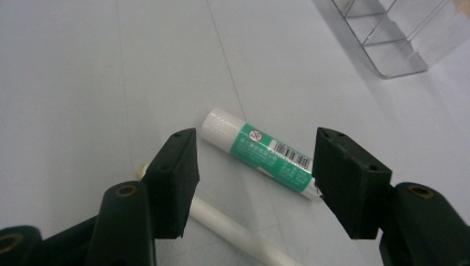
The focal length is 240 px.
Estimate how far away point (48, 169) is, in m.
0.17
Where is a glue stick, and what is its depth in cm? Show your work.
Location: (262, 152)
Edge pixels: (256, 168), (273, 139)
Size in the image = √((273 - 256)² + (168 - 139)²) = 34 px
True size ≈ 2.3 cm
Distance = focal length · true size / size in the image = 240 · 2.3 / 34 = 16.2 cm
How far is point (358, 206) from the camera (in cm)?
7.2
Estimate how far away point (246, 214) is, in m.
0.17
